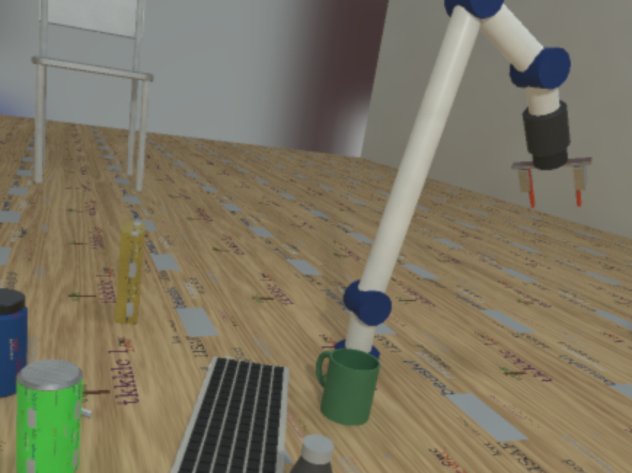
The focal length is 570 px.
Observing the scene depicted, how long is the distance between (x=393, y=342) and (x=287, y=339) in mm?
227

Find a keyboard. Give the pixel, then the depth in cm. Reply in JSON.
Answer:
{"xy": [233, 444], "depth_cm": 69.6}

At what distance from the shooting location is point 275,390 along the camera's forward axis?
84.4 cm

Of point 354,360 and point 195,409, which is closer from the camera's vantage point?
point 195,409

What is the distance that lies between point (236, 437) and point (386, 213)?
1.459 feet

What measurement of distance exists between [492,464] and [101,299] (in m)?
0.786

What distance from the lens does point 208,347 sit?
99.2 cm

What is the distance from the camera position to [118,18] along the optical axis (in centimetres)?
248.1

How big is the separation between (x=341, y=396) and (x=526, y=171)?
0.553 meters

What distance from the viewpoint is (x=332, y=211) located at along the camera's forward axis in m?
2.559

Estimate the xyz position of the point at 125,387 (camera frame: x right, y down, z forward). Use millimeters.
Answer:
(-279, 222, 810)

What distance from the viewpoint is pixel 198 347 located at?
0.985 meters

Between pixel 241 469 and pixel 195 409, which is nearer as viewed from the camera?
pixel 241 469

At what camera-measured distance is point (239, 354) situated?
0.984 m

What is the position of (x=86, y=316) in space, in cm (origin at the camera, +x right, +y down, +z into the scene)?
(-42.7, 14.9, 103.1)

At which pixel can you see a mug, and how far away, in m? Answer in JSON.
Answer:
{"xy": [348, 384], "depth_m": 0.800}

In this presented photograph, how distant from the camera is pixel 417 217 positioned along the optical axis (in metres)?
2.770

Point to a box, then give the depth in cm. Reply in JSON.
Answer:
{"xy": [130, 272], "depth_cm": 100.7}

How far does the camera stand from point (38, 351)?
87.1cm
